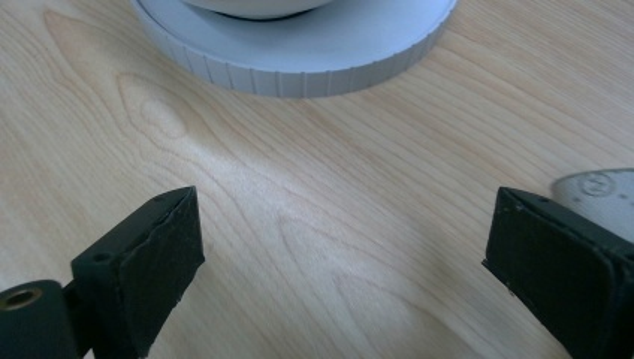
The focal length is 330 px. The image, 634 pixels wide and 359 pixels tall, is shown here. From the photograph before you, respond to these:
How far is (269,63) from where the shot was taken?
0.13 meters

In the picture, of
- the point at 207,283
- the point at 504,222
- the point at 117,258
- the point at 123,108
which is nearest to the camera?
the point at 117,258

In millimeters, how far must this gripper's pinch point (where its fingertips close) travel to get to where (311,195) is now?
15

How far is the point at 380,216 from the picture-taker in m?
0.12

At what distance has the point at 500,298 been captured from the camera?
110 mm

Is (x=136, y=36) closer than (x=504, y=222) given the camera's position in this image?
No

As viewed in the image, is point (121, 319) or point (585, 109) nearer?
point (121, 319)

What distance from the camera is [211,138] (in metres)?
0.13

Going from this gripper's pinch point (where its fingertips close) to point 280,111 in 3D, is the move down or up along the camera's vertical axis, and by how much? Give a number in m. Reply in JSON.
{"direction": "up", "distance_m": 0.037}

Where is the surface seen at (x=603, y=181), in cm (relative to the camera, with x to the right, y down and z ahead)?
(10.3, 0.0, 11.5)

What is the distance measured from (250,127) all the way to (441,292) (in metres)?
0.09

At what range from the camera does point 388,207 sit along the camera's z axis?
0.399 ft

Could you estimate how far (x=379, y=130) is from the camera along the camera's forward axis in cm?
13.5

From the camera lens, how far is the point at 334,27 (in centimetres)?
14.1

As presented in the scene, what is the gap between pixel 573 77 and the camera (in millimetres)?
152

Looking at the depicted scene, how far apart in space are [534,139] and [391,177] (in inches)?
2.61

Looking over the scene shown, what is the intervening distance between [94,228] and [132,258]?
0.221 ft

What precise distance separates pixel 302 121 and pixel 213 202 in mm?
49

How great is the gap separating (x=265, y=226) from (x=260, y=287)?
0.069 ft

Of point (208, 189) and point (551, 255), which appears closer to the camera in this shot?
point (551, 255)

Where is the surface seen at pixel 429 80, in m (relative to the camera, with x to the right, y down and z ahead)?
(0.052, -0.046, 0.147)

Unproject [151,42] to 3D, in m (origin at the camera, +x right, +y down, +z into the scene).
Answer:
(-0.076, -0.064, 0.149)

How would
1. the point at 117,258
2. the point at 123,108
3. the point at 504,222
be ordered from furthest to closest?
the point at 123,108 > the point at 504,222 > the point at 117,258

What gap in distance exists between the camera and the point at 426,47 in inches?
5.79

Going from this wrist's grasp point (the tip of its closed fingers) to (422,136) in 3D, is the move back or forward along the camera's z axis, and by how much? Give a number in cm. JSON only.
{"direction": "forward", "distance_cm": 2.3}

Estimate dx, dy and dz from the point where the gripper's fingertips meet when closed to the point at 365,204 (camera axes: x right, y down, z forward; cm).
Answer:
(1.0, 0.1, 0.9)

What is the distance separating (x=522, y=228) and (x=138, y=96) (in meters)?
0.15
